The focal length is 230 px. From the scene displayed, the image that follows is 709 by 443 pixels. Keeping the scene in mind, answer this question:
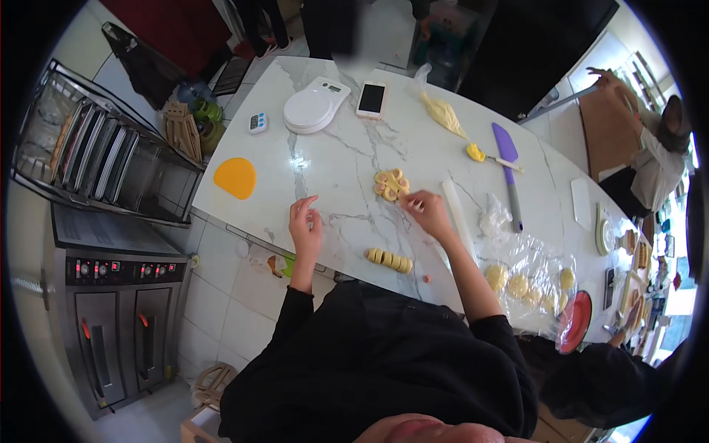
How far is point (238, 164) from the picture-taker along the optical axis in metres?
0.563

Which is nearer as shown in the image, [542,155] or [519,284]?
[519,284]

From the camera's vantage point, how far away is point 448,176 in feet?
1.735

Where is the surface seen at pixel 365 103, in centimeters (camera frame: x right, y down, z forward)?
(2.9, -33.3, 55.5)

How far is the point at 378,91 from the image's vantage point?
56.6cm

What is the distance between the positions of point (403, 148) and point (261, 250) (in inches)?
32.82

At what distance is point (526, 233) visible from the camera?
49.6 cm

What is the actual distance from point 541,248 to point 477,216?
0.780 feet

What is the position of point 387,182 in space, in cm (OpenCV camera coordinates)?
(7.6, -10.1, 52.0)

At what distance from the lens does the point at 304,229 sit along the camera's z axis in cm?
42.9

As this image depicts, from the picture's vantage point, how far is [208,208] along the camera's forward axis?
550 mm

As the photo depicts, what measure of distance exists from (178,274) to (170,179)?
1084mm

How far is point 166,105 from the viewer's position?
111.5 cm

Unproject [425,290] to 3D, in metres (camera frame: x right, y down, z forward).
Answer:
(0.162, 0.148, 0.495)

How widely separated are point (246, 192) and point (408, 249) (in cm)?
43.6

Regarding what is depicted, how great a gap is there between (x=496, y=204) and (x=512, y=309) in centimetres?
26.5

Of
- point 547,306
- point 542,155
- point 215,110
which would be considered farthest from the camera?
point 215,110

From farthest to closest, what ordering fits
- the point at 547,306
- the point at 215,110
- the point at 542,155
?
the point at 215,110 → the point at 542,155 → the point at 547,306

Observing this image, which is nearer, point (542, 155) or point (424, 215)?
point (424, 215)

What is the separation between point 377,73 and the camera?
0.595 metres

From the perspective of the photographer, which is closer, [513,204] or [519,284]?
[519,284]

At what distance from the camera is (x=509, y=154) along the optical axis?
52.1 cm

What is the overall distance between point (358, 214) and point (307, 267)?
0.590 ft
